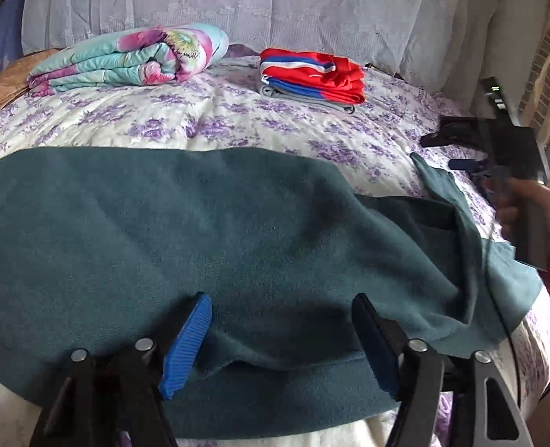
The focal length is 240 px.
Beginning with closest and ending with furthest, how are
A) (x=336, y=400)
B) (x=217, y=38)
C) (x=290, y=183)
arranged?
(x=336, y=400), (x=290, y=183), (x=217, y=38)

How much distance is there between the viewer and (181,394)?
7.4cm

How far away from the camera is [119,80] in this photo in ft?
1.050

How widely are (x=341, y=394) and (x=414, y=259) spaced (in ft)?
0.317

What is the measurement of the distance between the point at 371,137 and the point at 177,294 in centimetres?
39.1

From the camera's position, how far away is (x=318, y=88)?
0.433m

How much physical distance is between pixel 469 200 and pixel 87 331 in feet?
1.636

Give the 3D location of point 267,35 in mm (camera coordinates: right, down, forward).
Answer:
(-28, -620, 619)

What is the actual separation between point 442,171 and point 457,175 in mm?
111

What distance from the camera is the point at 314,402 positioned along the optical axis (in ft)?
0.260

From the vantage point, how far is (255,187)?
0.494ft

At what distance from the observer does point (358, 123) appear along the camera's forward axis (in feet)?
1.381

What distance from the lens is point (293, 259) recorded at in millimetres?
127

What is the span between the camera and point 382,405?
80mm

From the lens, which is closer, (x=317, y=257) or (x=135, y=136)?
(x=317, y=257)

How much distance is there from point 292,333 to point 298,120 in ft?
1.057

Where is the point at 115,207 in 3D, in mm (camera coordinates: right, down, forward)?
(-87, -10, 112)

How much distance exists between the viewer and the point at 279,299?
0.366ft

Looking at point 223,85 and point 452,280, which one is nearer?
point 452,280

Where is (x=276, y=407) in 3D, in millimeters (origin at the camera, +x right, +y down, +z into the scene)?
(0, 73, 76)

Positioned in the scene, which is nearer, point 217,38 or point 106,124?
point 106,124

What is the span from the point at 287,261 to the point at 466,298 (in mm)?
130

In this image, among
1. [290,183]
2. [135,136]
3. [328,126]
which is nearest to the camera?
[290,183]
